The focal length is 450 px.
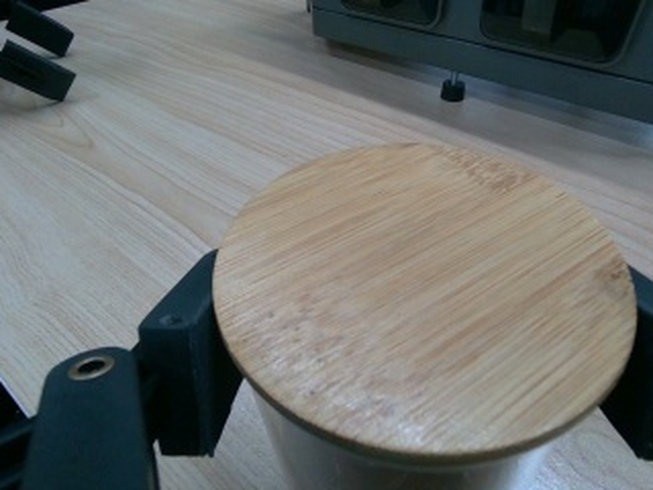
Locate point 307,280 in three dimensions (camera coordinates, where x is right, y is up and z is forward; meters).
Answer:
(-0.003, -0.006, 0.073)

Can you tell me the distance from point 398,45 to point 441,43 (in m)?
0.034

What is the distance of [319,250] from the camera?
7.8 cm

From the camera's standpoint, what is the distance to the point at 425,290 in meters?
0.070

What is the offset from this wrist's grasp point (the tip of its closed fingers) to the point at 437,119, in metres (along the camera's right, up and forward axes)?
(0.053, 0.087, 0.169)

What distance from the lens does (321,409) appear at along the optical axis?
0.187 ft

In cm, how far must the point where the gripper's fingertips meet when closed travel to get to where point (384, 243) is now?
3.5

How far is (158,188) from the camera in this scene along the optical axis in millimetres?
241

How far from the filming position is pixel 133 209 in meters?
0.230

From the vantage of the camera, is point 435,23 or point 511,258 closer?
point 511,258

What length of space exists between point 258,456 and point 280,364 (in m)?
0.088

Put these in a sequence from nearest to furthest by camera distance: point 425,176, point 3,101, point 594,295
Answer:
point 594,295 < point 425,176 < point 3,101

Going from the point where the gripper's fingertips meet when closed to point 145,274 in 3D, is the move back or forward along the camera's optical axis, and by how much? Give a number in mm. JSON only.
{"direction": "forward", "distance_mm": 85}

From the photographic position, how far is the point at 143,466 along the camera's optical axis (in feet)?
0.164

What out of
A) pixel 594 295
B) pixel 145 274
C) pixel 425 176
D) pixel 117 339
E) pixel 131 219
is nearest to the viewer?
pixel 594 295

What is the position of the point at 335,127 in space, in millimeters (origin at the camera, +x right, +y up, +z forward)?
(6, 74, 279)

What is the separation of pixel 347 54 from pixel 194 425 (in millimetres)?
350

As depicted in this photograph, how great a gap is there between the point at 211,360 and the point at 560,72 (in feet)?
0.831

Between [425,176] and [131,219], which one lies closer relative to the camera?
[425,176]

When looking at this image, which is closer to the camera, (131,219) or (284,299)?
(284,299)

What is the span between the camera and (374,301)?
6.9cm

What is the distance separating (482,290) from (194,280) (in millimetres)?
51

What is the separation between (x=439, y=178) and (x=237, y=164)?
0.182 metres

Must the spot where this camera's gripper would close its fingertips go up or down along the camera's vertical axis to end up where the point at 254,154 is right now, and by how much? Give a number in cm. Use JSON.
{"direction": "up", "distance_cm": 5.9}

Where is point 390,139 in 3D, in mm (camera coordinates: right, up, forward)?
(39, 63, 265)

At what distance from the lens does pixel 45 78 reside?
308 millimetres

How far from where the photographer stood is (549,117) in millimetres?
274
